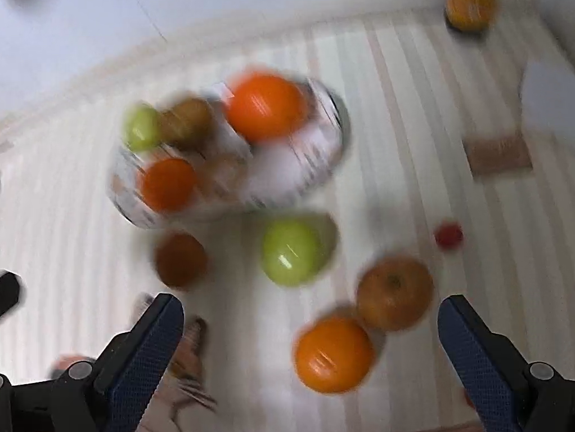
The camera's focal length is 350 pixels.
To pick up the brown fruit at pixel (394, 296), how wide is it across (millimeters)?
59 mm wide.

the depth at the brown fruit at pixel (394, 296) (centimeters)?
It's roughly 24.0 cm from the lens.

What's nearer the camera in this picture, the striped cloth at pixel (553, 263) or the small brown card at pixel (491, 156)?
Should be the striped cloth.

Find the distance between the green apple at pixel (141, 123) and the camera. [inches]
13.8 in from the camera.

